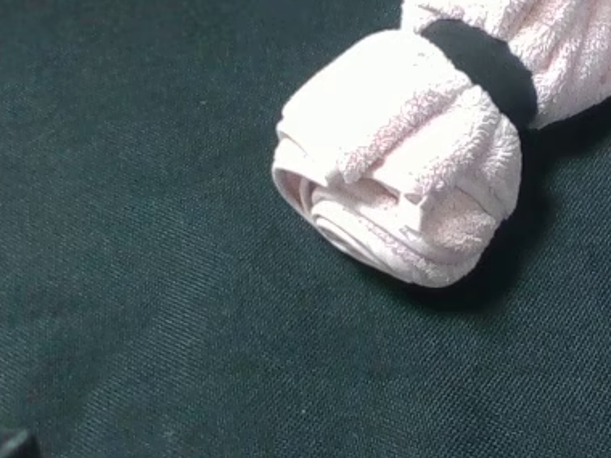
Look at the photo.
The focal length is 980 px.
Is the surface at (431,397) nearer than 0.17 m to the camera or not? No.
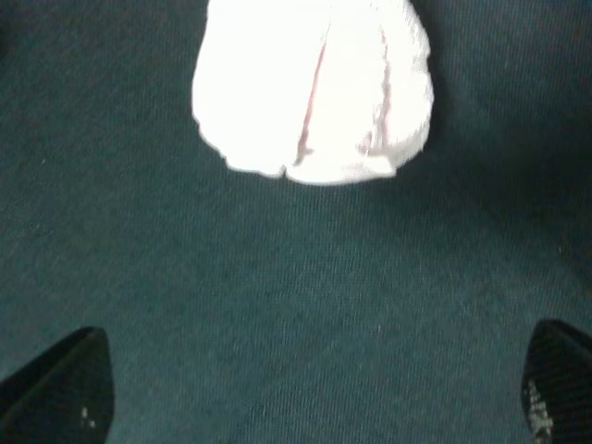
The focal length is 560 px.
Is the surface at (372,231) nearer than 0.7 m to the camera or not? Yes.
